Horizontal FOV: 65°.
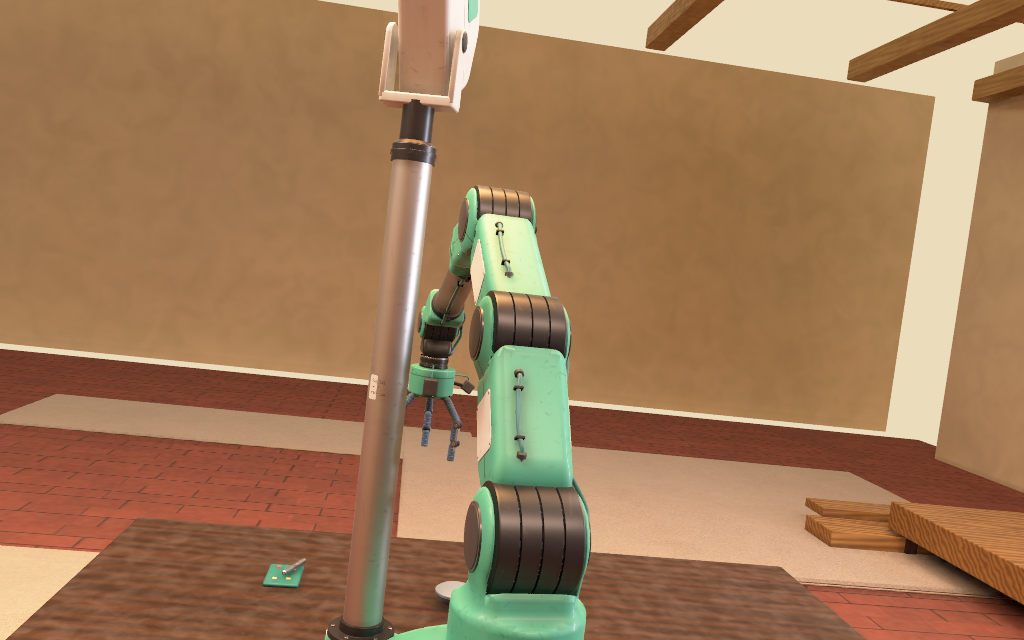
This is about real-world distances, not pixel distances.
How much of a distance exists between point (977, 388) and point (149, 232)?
9344 millimetres

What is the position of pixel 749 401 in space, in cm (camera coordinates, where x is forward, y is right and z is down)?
(1042.3, 307.0, 105.3)

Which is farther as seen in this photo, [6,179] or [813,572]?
[6,179]

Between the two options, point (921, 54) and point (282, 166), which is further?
point (282, 166)

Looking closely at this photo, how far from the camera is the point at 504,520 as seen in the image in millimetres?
930

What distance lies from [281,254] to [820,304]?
6.814 m

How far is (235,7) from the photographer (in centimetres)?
934.6

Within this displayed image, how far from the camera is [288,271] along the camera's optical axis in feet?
31.614

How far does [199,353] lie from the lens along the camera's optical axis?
9.588m

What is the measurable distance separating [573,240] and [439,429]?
3.556m

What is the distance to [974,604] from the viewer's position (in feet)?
14.648

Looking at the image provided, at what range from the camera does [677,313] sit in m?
10.226

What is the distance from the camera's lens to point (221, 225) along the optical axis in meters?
9.509

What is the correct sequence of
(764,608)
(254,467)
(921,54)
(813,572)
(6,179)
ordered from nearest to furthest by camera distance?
(764,608) < (813,572) < (254,467) < (921,54) < (6,179)

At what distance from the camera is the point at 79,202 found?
930.9 cm

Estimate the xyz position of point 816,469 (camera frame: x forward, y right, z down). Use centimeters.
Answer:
(757.0, 285.8, 140.3)

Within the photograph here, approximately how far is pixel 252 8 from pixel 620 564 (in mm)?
8949

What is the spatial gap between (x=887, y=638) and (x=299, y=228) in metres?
7.664

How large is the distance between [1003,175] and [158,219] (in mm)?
9337

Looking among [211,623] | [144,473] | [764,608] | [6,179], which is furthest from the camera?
[6,179]

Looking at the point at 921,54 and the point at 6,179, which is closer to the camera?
the point at 921,54

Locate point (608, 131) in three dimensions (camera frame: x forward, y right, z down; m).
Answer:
(9.952, 1.191, -2.326)

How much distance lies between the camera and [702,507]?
226.25 inches
